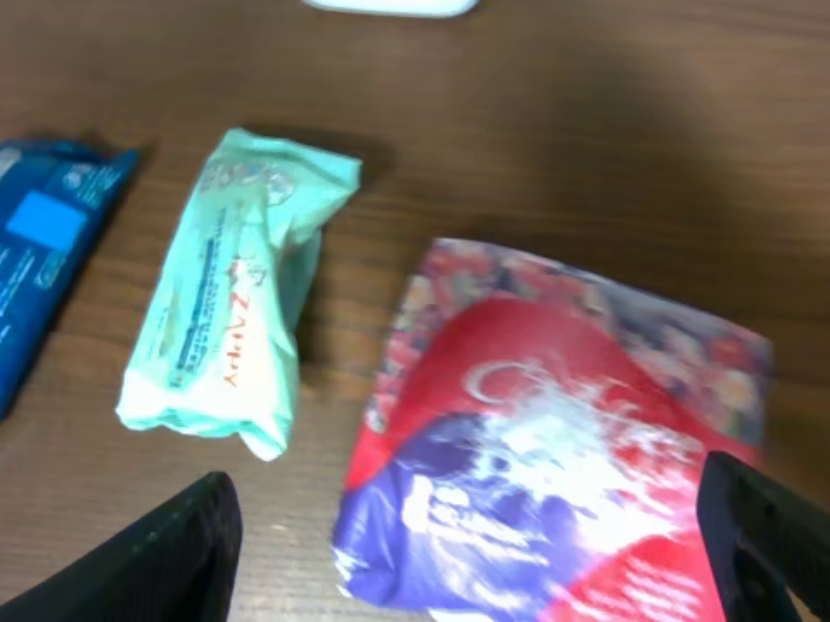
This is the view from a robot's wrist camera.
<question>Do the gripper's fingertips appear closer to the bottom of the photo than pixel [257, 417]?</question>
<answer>Yes.</answer>
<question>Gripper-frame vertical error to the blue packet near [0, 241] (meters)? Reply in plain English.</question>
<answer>To line the gripper up with the blue packet near [0, 241] in its own frame, it must move 0.008 m up.</answer>
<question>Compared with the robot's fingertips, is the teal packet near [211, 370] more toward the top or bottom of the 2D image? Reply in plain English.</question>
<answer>The teal packet near [211, 370] is nearer the top of the 2D image than the robot's fingertips.</answer>
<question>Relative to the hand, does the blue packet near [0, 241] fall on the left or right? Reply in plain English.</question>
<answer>Relative to the gripper, the blue packet near [0, 241] is on the left.</answer>
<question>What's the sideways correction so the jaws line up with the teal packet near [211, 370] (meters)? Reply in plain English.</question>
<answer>The lateral shift required before the jaws line up with the teal packet near [211, 370] is 0.083 m left.</answer>
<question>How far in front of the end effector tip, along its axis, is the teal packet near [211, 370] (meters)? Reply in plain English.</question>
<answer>In the gripper's forward direction, the gap from the tips to the teal packet near [211, 370] measures 0.092 m.</answer>
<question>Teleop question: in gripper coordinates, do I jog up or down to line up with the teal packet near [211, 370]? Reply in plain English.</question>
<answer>To aim directly at the teal packet near [211, 370], the end effector must shift, in its own frame, down.</answer>
